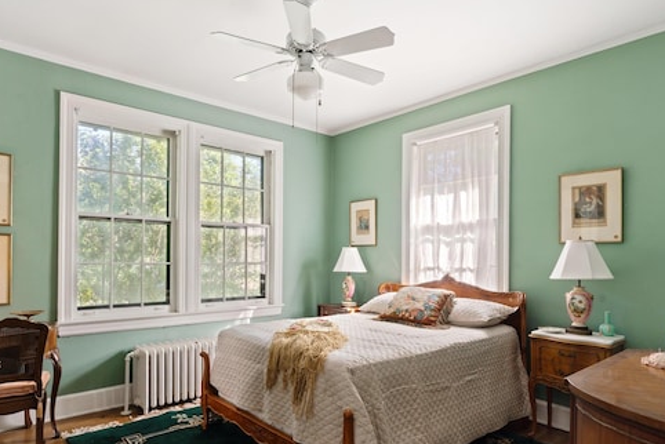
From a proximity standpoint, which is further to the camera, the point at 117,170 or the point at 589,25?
the point at 117,170

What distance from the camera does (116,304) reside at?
363cm

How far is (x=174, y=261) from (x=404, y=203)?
8.06ft

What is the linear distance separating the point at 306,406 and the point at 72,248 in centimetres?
241

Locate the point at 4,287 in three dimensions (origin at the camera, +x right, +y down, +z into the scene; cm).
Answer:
(-247, 49, 298)

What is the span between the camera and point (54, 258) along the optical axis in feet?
10.6

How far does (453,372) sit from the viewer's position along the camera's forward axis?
8.84 feet

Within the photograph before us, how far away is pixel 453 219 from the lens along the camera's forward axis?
4.17 meters

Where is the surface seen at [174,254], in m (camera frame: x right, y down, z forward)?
(-1.55, 0.32, 3.98)

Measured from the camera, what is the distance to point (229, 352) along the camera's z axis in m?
2.97

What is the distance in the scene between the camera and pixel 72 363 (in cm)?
328

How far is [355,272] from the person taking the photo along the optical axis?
4916 mm

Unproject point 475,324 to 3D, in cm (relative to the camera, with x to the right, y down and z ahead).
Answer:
(111, 81, 334)

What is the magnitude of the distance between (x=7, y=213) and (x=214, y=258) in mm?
1841

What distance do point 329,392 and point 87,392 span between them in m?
2.42

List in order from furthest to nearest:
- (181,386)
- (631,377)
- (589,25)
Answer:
(181,386), (589,25), (631,377)

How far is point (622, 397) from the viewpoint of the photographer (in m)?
1.66

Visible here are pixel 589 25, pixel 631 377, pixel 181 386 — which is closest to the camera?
pixel 631 377

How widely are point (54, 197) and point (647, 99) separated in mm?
4507

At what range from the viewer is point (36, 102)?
127 inches

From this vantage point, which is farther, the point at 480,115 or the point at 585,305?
the point at 480,115

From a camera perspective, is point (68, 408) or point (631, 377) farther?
point (68, 408)

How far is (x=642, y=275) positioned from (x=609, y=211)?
0.49 m
